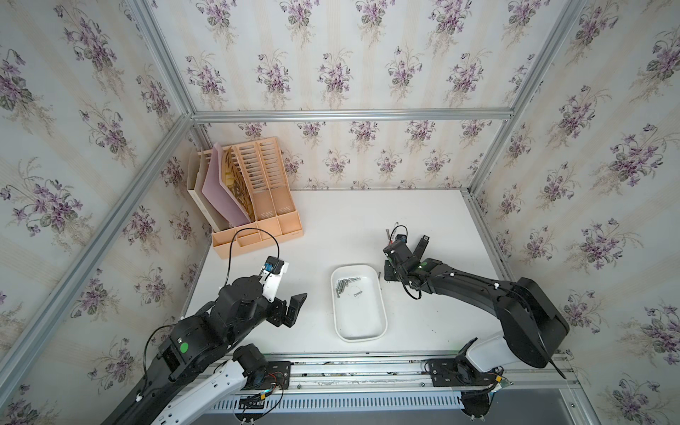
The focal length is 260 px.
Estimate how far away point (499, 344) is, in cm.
52.2
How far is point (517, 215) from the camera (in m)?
1.009
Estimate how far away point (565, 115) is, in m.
0.795
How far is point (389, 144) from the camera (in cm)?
109.6
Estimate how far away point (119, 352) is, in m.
0.670
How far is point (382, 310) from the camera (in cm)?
81.1
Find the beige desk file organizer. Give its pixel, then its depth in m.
(256, 171), 1.112 m
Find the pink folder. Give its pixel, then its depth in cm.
(211, 186), 83.9 cm
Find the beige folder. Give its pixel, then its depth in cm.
(198, 162), 88.6 cm
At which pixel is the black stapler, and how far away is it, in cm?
(420, 249), 99.7 cm
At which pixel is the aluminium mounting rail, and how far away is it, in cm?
(336, 375), 75.8 cm
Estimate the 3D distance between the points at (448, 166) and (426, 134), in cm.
21.5
